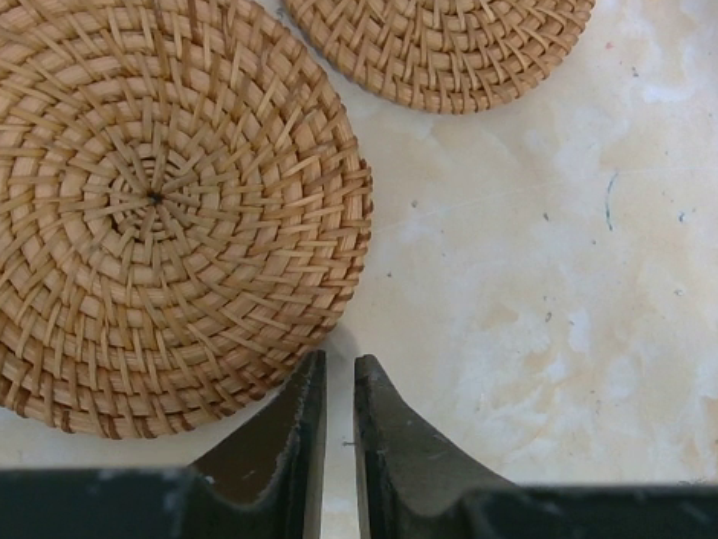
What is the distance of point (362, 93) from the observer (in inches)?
6.09

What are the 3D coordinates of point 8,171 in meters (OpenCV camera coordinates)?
(-0.076, -0.021, 0.127)

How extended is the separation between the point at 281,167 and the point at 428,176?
4.1 cm

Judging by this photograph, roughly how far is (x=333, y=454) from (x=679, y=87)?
151 millimetres

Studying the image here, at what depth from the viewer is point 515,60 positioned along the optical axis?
0.535 feet

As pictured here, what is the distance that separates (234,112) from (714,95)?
15.1 cm

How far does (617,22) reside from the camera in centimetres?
17.9

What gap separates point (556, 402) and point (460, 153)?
0.078m

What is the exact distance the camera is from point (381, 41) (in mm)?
151

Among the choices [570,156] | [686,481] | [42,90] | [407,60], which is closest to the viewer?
[686,481]

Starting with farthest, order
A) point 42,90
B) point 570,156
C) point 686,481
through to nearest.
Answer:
point 570,156 → point 42,90 → point 686,481

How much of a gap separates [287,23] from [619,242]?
0.114 metres

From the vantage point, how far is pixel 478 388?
167mm

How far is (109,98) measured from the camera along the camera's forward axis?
13.2cm

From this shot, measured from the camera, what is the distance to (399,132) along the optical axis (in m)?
0.158

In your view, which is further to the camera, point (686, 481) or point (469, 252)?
point (469, 252)

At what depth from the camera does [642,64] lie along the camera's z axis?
183 mm

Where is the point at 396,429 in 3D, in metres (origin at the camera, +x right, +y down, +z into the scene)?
(0.006, 0.026, 0.095)

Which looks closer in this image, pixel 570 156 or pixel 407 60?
pixel 407 60

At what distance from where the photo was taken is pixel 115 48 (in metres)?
0.131

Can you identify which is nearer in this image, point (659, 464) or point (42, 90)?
point (42, 90)

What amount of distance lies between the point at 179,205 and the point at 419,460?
0.085 m

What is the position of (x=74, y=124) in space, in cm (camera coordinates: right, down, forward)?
(-6.3, -3.2, 12.9)
